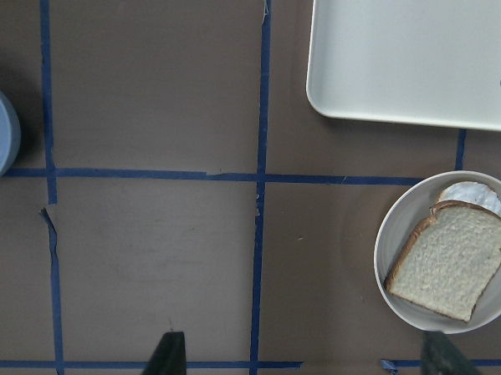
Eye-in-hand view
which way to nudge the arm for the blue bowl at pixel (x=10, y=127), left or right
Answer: Left, as far as I can tell.
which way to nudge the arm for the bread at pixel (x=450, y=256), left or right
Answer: Right, as far as I can tell.
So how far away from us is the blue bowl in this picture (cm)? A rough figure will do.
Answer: The blue bowl sits about 38 centimeters away.
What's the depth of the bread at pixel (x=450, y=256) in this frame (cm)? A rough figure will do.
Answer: About 45 centimeters from the camera.
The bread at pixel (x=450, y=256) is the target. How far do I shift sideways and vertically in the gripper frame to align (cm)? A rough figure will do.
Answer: You'd move 19 centimeters right and 4 centimeters down.
